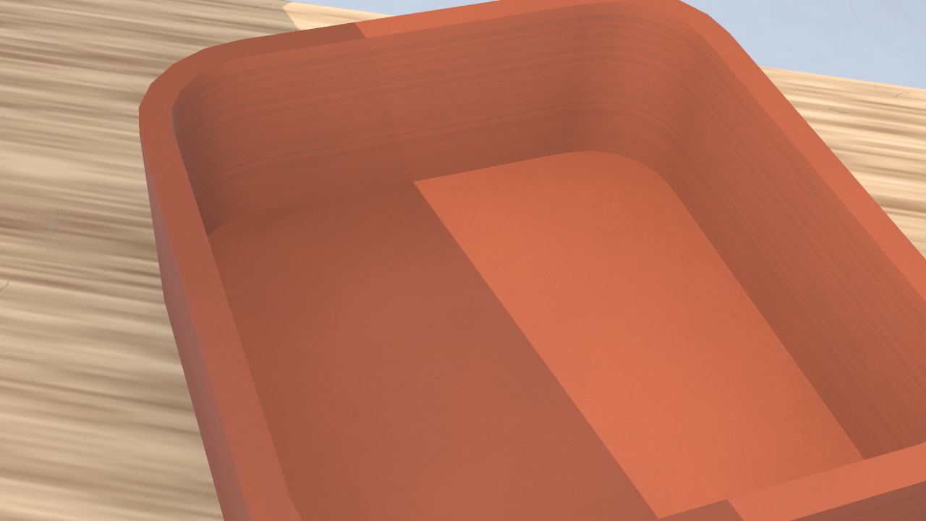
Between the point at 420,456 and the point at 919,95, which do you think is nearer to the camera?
the point at 420,456

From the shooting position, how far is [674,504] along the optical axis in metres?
0.239

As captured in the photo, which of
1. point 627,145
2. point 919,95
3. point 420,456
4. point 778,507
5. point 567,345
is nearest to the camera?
point 778,507

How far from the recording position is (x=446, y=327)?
0.878 ft

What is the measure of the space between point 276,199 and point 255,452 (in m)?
0.109

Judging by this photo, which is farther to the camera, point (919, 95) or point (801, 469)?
point (919, 95)

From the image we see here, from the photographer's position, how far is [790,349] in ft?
0.876

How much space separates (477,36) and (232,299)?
7.7cm

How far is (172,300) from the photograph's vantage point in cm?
24.7

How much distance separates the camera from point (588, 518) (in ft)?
0.772

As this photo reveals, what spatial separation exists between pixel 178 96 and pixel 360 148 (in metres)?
0.050

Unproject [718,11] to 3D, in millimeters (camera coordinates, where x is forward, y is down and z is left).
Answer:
(1621, -314, -322)

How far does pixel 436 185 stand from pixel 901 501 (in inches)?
5.44

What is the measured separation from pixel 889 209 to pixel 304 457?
15.5 centimetres

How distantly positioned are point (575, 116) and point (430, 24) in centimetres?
4.9

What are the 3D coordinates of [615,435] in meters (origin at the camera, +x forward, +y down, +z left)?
(0.250, 0.034, -0.030)

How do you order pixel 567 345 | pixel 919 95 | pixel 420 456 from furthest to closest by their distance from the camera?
pixel 919 95
pixel 567 345
pixel 420 456

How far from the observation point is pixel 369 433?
9.70 inches

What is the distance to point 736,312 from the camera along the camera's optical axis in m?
0.276

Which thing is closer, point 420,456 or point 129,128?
point 420,456

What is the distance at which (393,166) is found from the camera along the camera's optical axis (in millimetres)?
295

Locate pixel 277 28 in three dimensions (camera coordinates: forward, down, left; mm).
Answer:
(347, -63, 50)

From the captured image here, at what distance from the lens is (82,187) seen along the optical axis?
0.973ft
